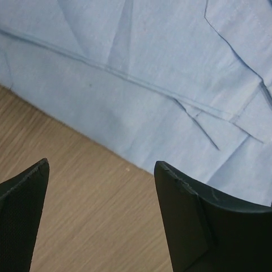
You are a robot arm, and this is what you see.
Prompt: Fingertips: closer than 0.04 m to the shirt at pixel (154, 68)?
Response: No.

